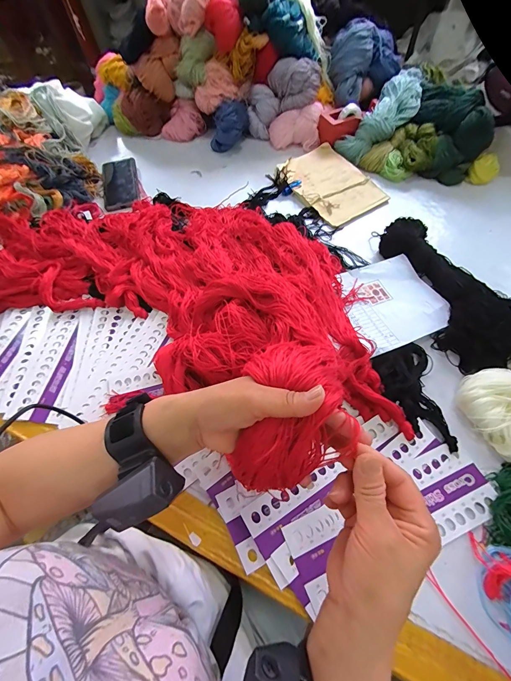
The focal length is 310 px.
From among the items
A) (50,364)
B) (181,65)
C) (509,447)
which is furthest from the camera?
(181,65)

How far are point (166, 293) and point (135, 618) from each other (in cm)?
40.0

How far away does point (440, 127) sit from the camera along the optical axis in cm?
62.8

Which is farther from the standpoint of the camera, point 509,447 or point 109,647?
point 509,447

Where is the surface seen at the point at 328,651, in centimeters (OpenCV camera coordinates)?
(4.7, 20.2, 20.0)

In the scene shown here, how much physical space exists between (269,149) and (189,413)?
2.360 ft

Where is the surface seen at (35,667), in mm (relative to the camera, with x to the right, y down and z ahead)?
(-107, 159, 150)

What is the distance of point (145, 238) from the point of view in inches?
21.13

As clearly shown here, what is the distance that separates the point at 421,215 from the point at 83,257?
2.085ft

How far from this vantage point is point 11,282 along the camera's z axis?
52.7 cm

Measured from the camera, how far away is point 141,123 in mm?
769

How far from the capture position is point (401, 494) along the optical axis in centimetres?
21.7

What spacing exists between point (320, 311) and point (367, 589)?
0.32m

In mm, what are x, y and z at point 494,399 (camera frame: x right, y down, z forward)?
(291, 72, 375)

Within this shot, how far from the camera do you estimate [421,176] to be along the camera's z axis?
651 millimetres

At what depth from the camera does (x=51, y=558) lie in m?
0.20

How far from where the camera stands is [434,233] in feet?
1.84

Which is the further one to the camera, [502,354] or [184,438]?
[502,354]

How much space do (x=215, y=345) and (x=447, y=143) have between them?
0.64 metres

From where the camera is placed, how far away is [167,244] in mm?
537

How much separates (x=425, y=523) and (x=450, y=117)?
0.75 metres

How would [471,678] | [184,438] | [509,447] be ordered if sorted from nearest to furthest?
[184,438], [471,678], [509,447]

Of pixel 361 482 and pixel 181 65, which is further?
pixel 181 65
